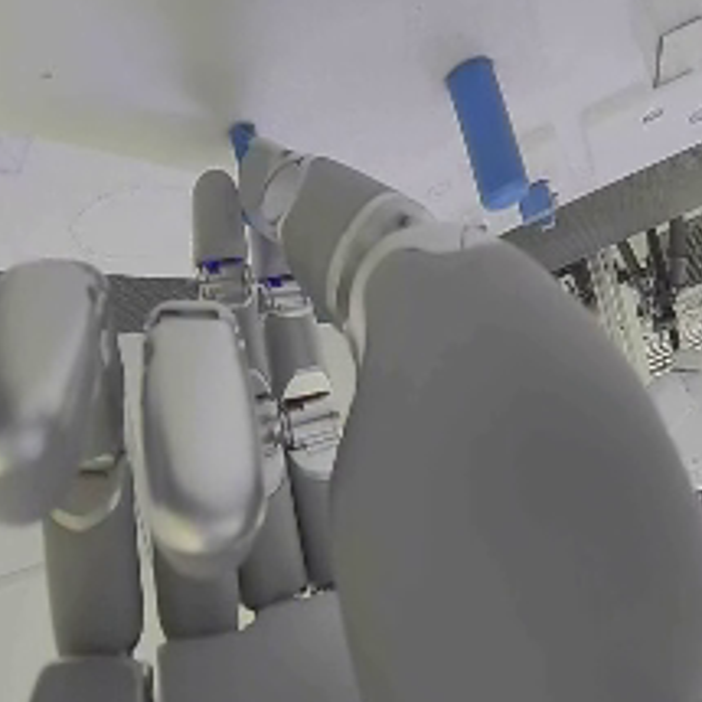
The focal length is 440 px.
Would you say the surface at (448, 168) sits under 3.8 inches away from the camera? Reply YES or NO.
NO
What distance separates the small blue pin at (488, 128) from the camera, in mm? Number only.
122
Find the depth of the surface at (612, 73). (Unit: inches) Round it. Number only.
6
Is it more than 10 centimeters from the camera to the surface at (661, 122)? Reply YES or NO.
YES
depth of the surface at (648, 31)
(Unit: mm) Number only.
125
